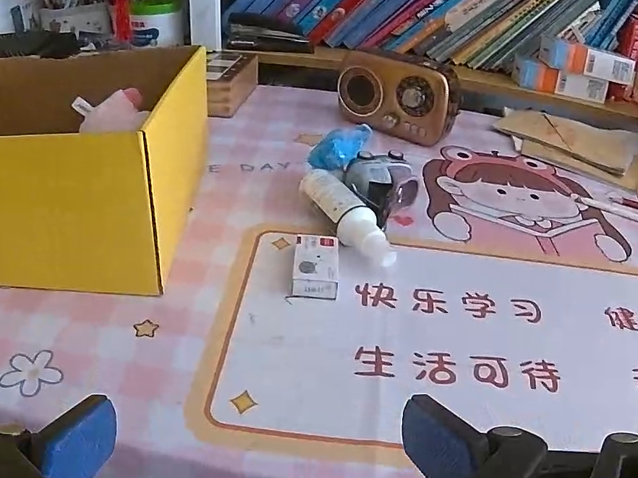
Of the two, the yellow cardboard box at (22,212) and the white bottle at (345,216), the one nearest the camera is the yellow cardboard box.
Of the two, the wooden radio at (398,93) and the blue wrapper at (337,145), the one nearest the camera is the blue wrapper.
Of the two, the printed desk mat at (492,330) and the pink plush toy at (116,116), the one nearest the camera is the printed desk mat.
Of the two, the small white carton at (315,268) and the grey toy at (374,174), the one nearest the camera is the small white carton.
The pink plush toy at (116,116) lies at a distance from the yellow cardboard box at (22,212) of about 6.0 inches.
